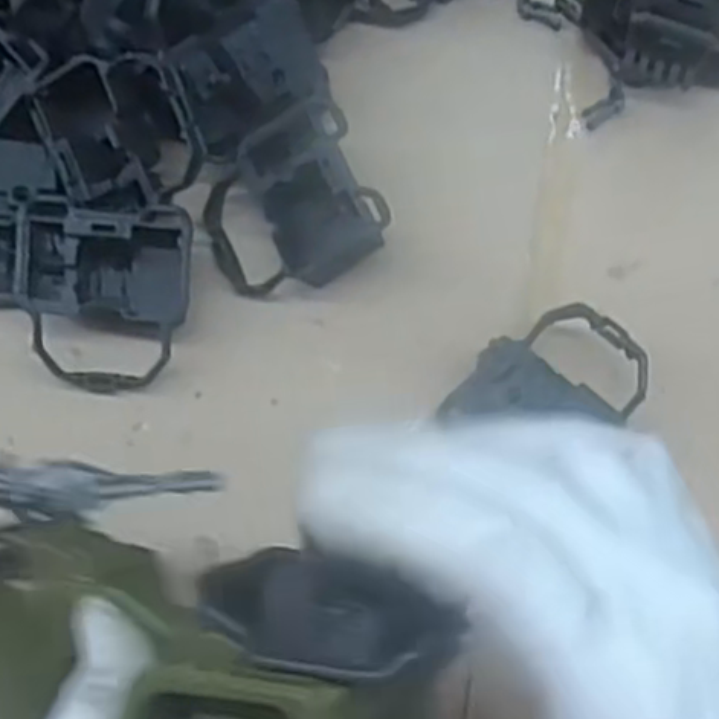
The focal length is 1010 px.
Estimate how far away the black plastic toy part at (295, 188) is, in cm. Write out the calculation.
Endpoints: (225, 279), (380, 194)
Actual size ≈ 7.6 cm
Size in pixels = √((380 - 225)² + (279 - 194)²) = 177 px
Depth = focal length · actual size / size in pixels = 1010 · 7.6 / 177 = 43.4 cm
